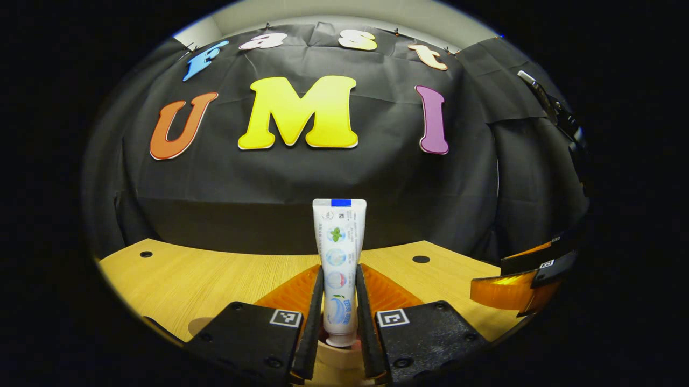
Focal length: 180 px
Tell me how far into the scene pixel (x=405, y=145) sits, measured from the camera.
Around 499 mm.

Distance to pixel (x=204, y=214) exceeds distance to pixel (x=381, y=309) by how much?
Around 290 mm.

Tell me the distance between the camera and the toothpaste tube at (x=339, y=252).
Around 121 mm.

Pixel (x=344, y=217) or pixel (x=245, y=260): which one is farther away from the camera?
Pixel (x=245, y=260).

